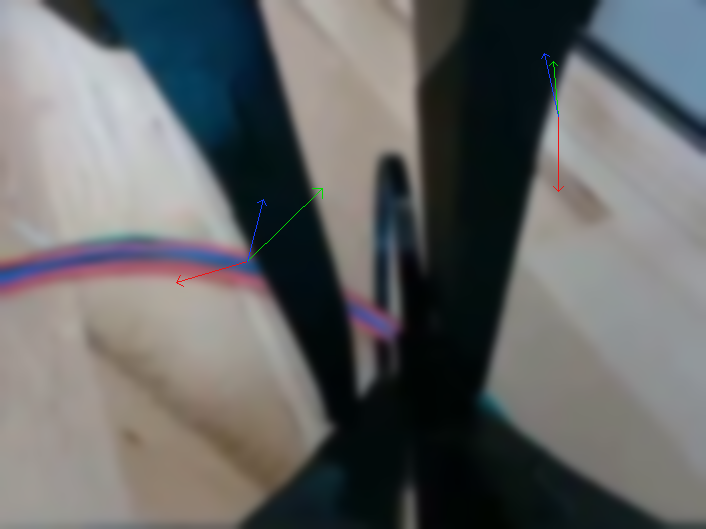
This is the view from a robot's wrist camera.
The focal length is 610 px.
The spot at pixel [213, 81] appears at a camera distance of 8 cm.
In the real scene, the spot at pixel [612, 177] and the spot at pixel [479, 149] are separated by 19 cm, point to point.
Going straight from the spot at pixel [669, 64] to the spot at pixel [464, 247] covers 205 cm.
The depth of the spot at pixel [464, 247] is 9 cm.
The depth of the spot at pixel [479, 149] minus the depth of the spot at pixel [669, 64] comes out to -174 cm.
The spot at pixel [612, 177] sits 25 cm from the camera.
